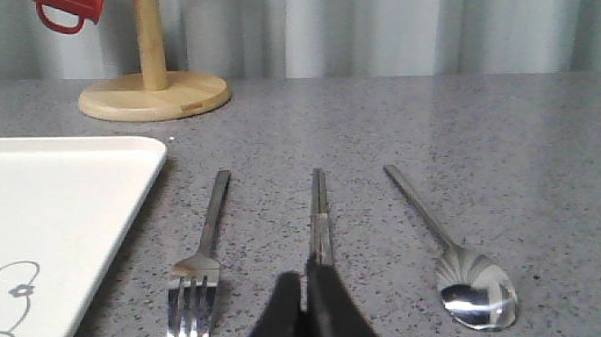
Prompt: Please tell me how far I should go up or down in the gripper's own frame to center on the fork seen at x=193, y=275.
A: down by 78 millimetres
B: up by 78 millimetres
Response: A

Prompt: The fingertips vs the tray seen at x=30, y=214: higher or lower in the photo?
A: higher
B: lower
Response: B

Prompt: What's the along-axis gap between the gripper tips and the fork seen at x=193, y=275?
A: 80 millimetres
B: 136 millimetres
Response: B

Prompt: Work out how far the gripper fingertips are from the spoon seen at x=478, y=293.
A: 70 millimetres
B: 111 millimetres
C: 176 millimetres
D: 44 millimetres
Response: C

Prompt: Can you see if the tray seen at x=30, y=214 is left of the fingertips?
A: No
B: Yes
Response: B

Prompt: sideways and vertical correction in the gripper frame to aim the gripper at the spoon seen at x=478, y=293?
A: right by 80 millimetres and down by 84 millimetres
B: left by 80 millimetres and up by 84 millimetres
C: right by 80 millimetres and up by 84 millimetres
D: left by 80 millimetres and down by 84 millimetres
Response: A

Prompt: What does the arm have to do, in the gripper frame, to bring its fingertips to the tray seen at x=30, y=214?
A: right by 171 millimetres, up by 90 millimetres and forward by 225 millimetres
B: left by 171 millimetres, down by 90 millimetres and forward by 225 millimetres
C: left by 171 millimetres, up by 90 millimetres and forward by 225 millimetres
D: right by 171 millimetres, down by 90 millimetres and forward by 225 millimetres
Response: B

